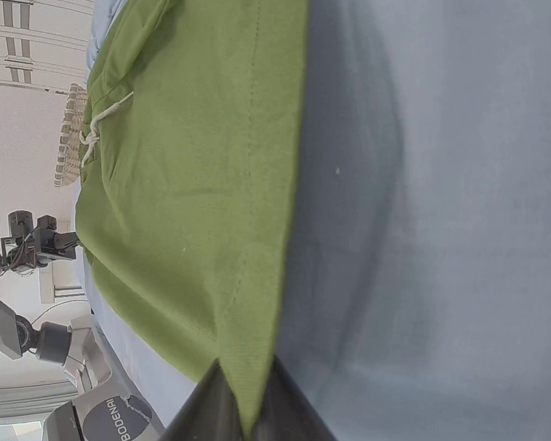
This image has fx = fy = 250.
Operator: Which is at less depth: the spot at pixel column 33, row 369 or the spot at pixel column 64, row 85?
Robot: the spot at pixel column 64, row 85
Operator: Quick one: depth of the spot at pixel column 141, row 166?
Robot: 0.180 meters
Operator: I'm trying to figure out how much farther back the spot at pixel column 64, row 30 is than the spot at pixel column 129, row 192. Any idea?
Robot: 0.860 meters
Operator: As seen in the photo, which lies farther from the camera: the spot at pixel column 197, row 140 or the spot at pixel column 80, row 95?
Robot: the spot at pixel column 80, row 95
